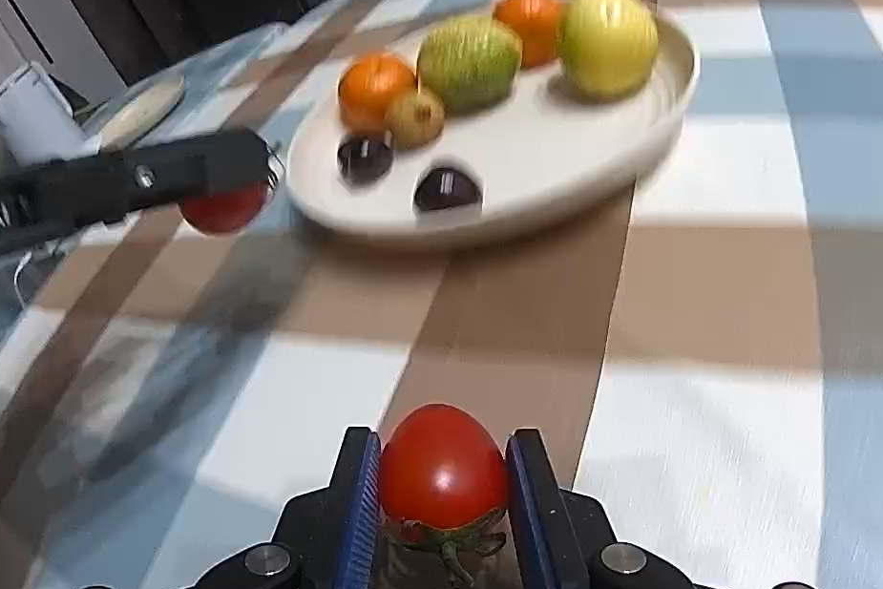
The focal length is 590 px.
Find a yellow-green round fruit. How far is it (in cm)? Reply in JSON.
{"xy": [606, 35], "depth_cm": 22.3}
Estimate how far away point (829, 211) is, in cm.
17.1
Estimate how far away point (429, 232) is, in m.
0.202
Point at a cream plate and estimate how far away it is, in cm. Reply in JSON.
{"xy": [543, 156], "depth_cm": 24.1}
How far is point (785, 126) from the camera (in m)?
0.206
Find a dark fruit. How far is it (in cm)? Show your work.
Pixel: (448, 186)
Edge pixels: (415, 191), (476, 183)
Apparent size = sqrt((476 - 415)^2 + (191 - 183)^2) = 62 px
Actual size ≈ 2.3 cm
Distance = focal length * actual size / apparent size = 590 * 2.3 / 62 = 21.9 cm
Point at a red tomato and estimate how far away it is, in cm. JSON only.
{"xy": [442, 466], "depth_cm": 10.9}
